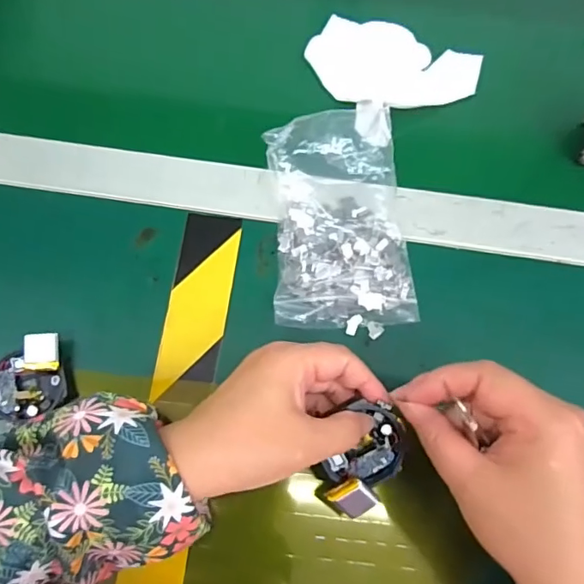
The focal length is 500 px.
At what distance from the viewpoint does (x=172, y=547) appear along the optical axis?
0.232 meters

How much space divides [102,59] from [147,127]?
12.5cm

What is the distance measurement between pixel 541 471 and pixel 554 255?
0.199 m

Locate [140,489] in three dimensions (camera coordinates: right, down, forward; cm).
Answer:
(-7.1, 9.2, 21.9)

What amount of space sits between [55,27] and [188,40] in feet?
0.665

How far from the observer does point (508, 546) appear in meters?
0.229

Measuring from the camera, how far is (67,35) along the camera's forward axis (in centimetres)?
68.3

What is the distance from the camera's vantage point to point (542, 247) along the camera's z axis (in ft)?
1.249

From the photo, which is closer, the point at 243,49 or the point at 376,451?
the point at 376,451

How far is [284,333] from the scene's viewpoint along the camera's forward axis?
0.335 meters

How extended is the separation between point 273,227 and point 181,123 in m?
0.575

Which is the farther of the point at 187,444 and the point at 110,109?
the point at 110,109

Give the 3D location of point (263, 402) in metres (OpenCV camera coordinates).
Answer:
(-0.015, 0.055, 0.243)

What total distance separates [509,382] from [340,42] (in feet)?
0.994

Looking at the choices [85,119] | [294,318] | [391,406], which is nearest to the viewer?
[391,406]

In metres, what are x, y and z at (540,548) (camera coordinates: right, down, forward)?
(0.108, 0.113, 0.222)

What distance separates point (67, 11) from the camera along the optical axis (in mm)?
674

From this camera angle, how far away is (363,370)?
11.02 inches

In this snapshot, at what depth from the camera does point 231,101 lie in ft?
2.870

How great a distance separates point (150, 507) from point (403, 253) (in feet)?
0.775

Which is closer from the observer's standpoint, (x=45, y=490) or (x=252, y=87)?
(x=45, y=490)

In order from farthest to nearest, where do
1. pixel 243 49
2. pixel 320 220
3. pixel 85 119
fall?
pixel 243 49
pixel 85 119
pixel 320 220

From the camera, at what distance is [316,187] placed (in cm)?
37.1
